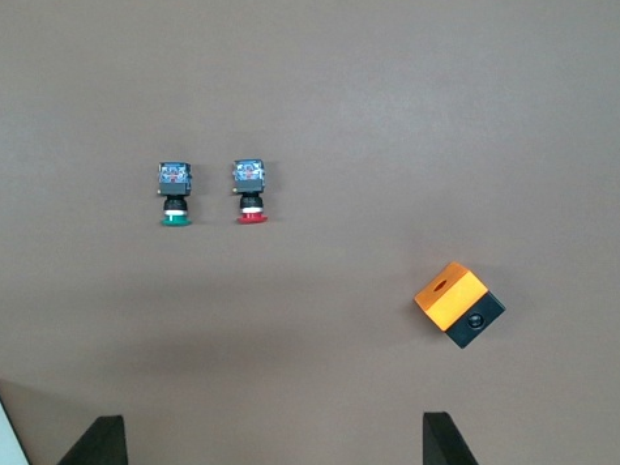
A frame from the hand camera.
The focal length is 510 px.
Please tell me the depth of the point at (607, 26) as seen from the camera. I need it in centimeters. 62.5 cm
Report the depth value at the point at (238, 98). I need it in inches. 25.4 in
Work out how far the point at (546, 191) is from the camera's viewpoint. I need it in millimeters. 649 mm
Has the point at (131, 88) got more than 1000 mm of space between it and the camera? no
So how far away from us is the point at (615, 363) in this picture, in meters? 0.672 m
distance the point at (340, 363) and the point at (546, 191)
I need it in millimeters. 351 mm
